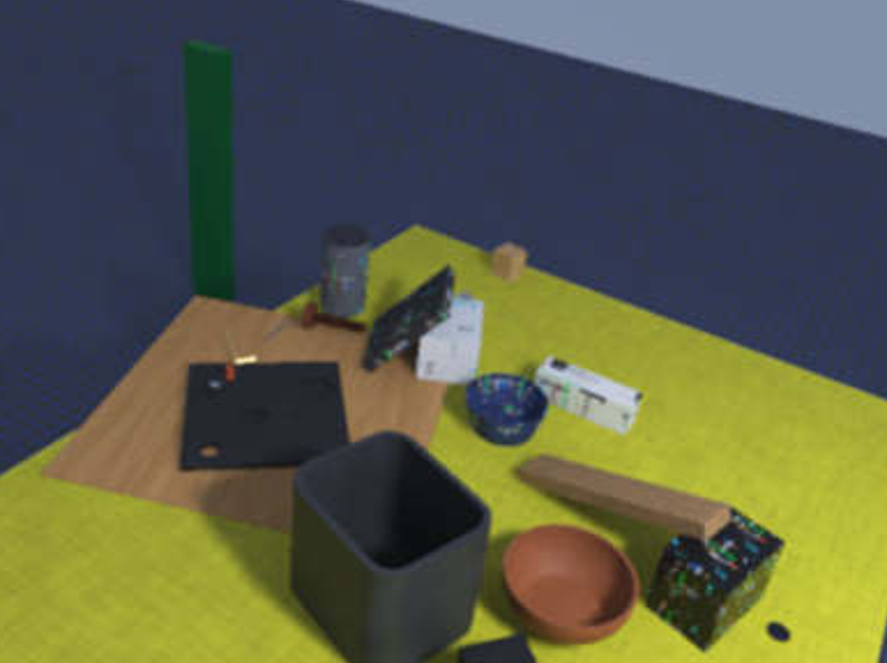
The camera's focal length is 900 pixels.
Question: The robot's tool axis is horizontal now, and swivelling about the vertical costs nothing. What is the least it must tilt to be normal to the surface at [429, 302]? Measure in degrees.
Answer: 43

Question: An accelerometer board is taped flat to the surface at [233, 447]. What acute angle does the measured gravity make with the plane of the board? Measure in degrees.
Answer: 89

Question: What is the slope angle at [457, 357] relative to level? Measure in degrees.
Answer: 90

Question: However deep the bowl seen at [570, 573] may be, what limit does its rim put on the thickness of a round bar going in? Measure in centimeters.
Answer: 12.1

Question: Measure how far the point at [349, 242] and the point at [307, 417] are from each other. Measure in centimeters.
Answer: 27.1

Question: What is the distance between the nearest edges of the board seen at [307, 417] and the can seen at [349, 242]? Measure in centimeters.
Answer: 12.0

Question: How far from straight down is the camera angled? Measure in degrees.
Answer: 57

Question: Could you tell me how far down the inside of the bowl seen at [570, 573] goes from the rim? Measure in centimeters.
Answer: 4.5

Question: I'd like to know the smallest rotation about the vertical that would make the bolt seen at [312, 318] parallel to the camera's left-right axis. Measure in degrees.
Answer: 13

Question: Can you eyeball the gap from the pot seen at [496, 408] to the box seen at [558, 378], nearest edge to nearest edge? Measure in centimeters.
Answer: 2.9

